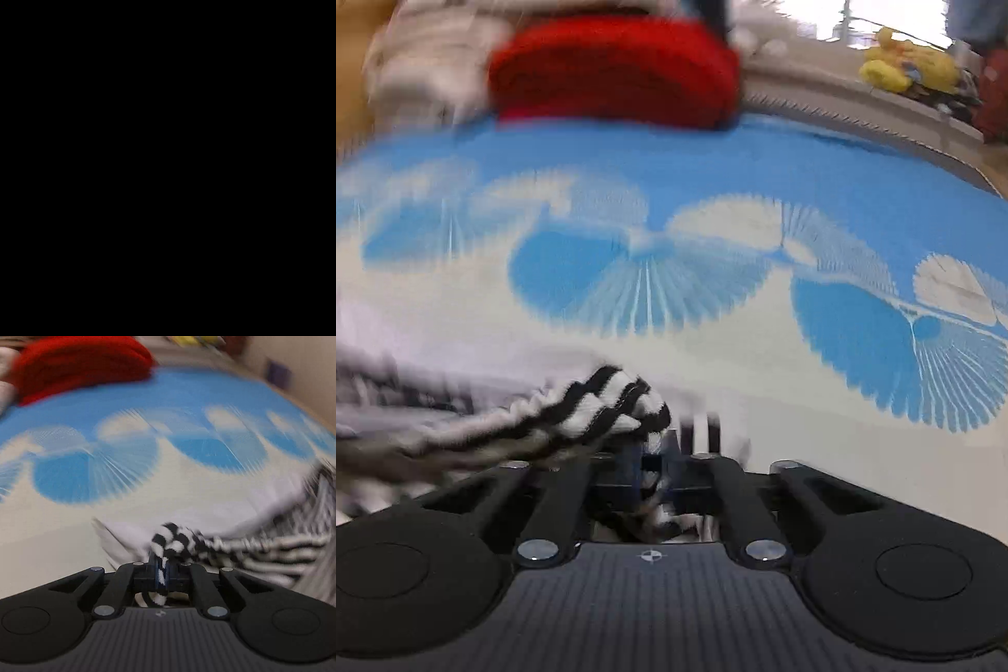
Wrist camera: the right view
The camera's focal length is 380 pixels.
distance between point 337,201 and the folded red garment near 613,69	0.665 metres
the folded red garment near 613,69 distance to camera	0.674 metres
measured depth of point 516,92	0.759 metres
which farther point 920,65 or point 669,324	Point 920,65
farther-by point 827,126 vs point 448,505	0.840 metres
